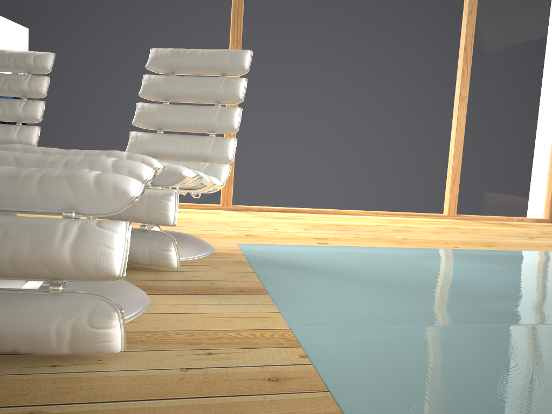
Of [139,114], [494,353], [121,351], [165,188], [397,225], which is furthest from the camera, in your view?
[397,225]

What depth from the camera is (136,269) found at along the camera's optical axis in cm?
177

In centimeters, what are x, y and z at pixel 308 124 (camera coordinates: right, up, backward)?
(25, 53, -367)

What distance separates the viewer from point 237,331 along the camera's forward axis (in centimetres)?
123

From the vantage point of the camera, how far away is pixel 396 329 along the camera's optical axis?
1321mm

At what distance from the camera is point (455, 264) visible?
2220 millimetres

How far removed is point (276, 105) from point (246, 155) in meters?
0.44

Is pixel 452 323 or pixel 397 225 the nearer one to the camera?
pixel 452 323

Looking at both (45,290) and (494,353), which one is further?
(494,353)

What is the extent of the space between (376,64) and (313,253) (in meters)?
2.06

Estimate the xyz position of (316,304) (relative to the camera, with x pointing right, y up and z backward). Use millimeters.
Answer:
(125, -350, -1490)

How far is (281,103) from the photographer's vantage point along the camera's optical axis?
11.8 ft

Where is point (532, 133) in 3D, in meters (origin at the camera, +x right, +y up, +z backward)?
(2.20, 0.51, -4.08)

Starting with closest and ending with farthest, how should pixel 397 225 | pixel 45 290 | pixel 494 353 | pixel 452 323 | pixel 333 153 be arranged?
pixel 45 290
pixel 494 353
pixel 452 323
pixel 397 225
pixel 333 153

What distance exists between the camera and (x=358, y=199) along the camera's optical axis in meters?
3.81

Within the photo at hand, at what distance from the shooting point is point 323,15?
142 inches

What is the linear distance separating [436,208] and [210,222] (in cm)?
202

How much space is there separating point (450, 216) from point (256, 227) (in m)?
1.90

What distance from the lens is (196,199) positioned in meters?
3.55

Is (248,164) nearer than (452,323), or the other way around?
(452,323)

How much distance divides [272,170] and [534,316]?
2.36 m

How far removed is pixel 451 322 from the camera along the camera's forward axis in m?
1.41

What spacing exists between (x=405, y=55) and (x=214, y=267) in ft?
8.77
